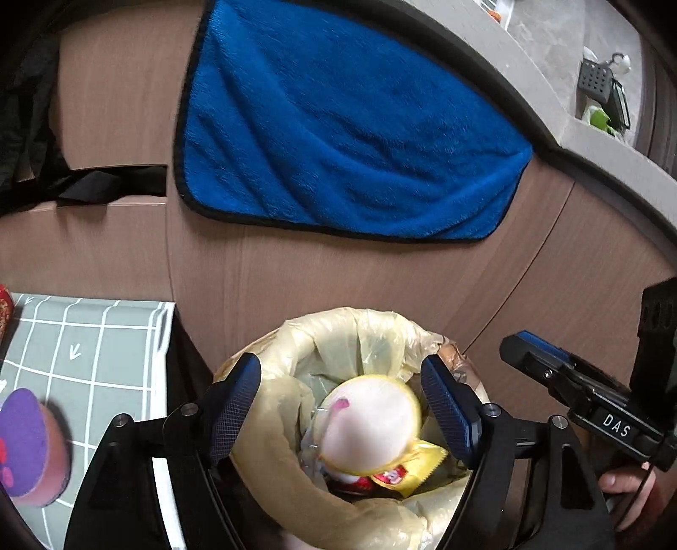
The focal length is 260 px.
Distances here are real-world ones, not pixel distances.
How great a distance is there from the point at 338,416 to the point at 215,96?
0.28 meters

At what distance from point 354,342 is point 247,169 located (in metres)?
0.19

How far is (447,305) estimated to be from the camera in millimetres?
382

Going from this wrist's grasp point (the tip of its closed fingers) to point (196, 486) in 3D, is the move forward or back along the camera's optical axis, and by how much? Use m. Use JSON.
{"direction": "back", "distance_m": 0.090}

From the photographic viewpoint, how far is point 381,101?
0.496ft

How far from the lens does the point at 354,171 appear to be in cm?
18.3

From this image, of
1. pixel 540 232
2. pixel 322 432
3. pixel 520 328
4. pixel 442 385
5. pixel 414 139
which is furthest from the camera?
pixel 520 328

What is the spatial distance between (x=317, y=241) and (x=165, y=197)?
0.14 metres

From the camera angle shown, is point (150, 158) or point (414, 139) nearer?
point (150, 158)

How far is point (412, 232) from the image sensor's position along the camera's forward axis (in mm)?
243

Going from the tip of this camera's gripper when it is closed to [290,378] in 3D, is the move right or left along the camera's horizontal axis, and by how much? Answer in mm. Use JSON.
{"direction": "left", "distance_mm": 38}

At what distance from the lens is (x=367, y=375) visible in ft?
0.86

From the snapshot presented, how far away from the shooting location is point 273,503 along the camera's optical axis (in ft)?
0.37

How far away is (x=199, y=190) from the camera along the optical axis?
14.9cm

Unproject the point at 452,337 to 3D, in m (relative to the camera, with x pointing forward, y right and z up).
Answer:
(0.419, 0.198, -0.090)

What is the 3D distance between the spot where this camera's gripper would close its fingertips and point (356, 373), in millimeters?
166

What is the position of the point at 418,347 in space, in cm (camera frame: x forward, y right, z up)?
(26.7, 8.5, -6.6)

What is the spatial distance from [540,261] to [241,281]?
36.8 cm

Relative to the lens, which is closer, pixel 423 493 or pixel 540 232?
pixel 423 493

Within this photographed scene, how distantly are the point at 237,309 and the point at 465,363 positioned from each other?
24.4 centimetres

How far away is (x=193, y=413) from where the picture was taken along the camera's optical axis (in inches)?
2.65

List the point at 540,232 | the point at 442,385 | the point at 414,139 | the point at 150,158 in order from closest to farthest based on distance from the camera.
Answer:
1. the point at 442,385
2. the point at 150,158
3. the point at 414,139
4. the point at 540,232

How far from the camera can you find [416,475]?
0.19 meters

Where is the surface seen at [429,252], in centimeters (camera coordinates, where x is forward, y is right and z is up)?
(28.8, 10.4, 3.8)

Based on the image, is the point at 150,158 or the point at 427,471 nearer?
the point at 150,158

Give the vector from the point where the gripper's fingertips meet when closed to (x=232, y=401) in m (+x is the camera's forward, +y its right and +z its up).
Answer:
(-0.050, -0.038, -0.006)

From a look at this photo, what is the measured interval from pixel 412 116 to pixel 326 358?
0.744 feet
